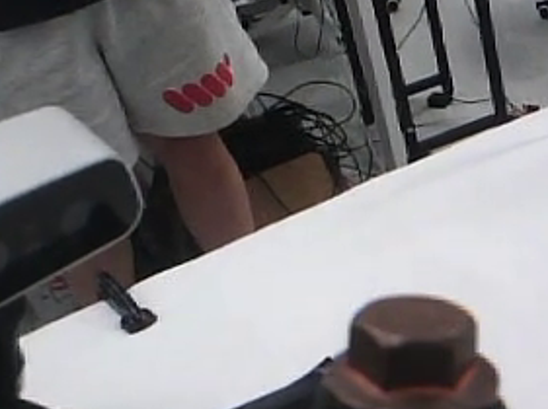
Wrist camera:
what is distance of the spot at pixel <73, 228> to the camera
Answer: 7.7 in, roughly.
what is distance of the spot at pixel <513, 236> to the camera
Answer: 25.6 in, roughly.
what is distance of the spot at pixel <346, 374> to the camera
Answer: 4.6 in, roughly.
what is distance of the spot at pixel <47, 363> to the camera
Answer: 26.9 in, roughly.
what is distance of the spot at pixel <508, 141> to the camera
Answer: 30.3 in, roughly.
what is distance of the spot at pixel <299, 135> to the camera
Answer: 87.1 in, roughly.
